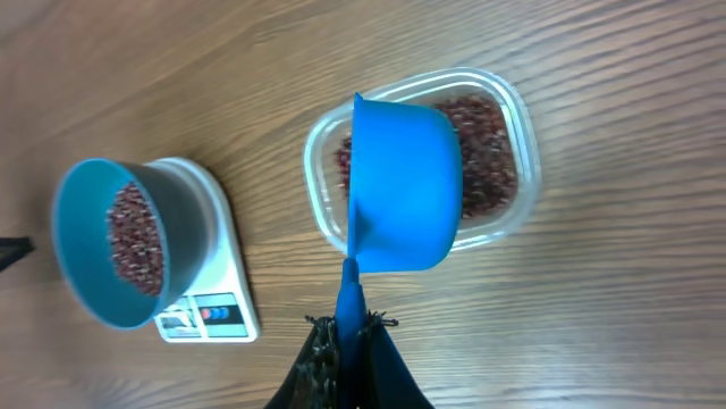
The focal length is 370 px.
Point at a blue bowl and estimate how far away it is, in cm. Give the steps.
Pixel: (119, 306)
Opposite edges: (66, 176), (182, 292)
Apparent size = sqrt((182 - 66)^2 + (292 - 176)^2) = 164 px
True size ≈ 16.6 cm
Distance = focal length * true size / apparent size = 370 * 16.6 / 164 = 37.5 cm
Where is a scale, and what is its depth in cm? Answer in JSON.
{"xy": [210, 316], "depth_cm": 42.6}
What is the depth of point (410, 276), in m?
0.340
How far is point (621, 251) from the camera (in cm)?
27.1
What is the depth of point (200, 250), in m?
0.369
